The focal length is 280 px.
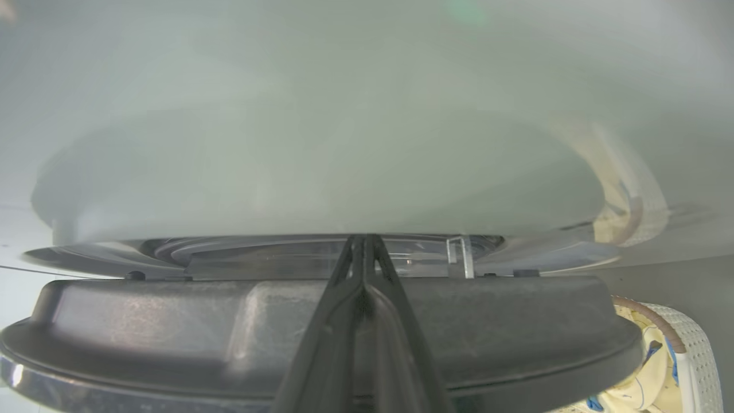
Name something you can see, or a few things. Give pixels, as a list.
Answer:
- basket (696, 343)
- door (172, 320)

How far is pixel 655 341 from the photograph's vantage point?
336 millimetres
